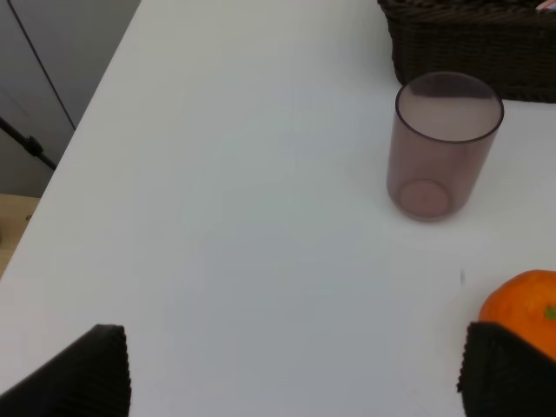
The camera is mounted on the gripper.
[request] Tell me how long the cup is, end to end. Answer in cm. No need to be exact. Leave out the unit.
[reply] 11
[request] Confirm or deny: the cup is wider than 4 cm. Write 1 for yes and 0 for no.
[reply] 1
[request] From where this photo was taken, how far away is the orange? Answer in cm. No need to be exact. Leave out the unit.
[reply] 32
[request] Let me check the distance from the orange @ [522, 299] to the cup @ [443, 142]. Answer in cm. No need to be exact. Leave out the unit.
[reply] 11
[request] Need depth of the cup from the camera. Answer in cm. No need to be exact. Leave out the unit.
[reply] 34
